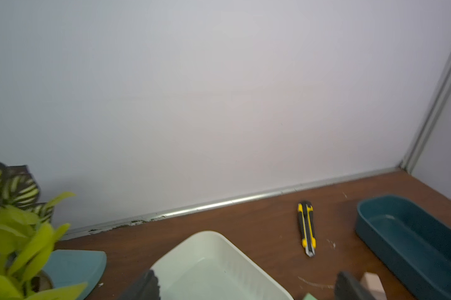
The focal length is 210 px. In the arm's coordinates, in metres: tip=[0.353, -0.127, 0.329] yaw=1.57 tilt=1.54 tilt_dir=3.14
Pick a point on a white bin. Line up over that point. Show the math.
White bin: at (202, 237)
Going straight down, the gripper lands: below the image
Offset right in the image ≈ -0.083 m
Offset up in the image ≈ 0.248 m
Image right, in the arm's axes = (cos(yaw), sin(yaw)) = (cos(1.57), sin(1.57)) = (0.001, 1.000)
Image up, in the arm's axes = (-sin(yaw), cos(yaw)) = (-1.000, 0.001)
Move = offset right · image right + offset up · image up = -0.083 · (0.001, 1.000) + 0.248 · (-1.000, 0.001) = (-0.248, -0.083) m
New position = tip + move = (0.353, -0.127) + (-0.248, -0.083) = (0.105, -0.210) m
Length of the move = √((-0.248)² + (-0.083)²) = 0.262 m
Lined up before the move (within 0.02 m)? 0.262 ≥ 0.02, so no
